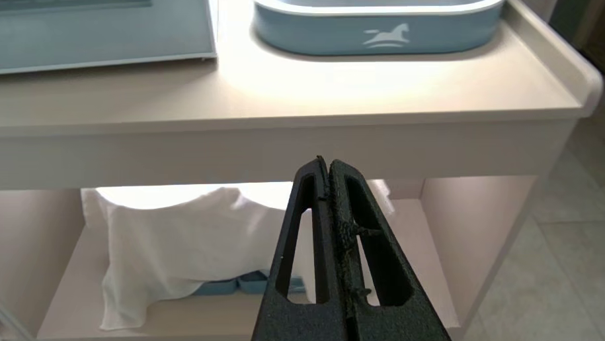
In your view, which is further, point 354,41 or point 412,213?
point 412,213

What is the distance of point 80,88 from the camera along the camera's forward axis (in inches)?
19.85

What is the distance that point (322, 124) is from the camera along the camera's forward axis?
0.469 m

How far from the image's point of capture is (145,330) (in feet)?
2.610

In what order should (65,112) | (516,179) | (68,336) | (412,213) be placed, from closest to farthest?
(65,112)
(516,179)
(68,336)
(412,213)

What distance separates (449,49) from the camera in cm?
56.1

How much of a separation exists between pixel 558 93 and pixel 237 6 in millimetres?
452

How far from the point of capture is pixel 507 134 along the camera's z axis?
49.6 cm

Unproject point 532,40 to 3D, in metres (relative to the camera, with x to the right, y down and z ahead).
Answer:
(0.291, -0.164, 0.560)

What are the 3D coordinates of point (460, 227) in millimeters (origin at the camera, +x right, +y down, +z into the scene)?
(293, 107, 803)

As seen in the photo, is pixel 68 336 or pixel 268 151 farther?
pixel 68 336

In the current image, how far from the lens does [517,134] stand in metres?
0.497

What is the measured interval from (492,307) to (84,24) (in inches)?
49.97

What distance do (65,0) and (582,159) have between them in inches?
73.10

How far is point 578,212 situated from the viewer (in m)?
1.538

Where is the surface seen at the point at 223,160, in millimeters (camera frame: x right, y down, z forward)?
(-92, -11, 498)

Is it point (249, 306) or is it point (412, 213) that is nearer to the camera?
point (249, 306)

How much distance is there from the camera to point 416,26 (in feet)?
1.770

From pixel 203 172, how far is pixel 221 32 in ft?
0.713

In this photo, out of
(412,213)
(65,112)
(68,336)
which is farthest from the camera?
(412,213)

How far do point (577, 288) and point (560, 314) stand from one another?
0.408ft

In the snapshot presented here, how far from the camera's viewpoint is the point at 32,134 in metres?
0.460

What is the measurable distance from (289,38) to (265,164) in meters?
0.170
